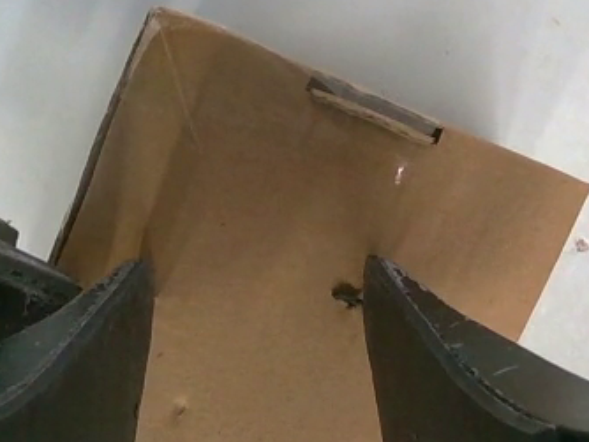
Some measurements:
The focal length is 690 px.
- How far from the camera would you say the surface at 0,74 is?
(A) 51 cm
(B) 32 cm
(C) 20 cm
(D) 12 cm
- C
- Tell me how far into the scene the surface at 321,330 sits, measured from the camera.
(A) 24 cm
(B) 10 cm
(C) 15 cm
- C
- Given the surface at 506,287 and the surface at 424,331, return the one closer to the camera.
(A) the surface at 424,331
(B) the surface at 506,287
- A
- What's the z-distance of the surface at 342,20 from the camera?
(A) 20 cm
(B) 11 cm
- A
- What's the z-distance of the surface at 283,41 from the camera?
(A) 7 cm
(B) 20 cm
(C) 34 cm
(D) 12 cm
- B
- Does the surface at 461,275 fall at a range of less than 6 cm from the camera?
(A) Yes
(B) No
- B
